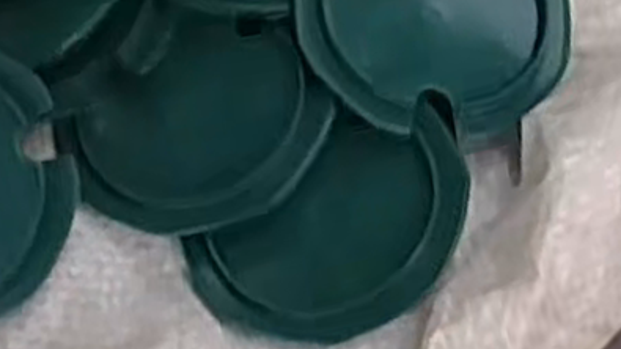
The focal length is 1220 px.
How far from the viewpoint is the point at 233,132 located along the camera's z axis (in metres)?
0.324

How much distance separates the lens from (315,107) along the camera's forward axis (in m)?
0.324

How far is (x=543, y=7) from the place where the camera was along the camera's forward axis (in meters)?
0.337

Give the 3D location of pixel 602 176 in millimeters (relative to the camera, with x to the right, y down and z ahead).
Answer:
(74, 1, 303)

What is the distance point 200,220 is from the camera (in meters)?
0.321

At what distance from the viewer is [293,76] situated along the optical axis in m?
0.325

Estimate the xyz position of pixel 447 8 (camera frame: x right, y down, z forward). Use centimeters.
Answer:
(3.8, -4.6, 33.4)

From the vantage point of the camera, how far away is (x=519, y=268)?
29.1cm

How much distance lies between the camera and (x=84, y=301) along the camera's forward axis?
328mm

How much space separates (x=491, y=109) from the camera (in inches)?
12.91

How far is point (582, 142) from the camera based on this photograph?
307mm

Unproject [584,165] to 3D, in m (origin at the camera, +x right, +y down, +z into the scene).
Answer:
(0.069, -0.002, 0.304)

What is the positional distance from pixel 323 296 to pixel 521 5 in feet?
0.325
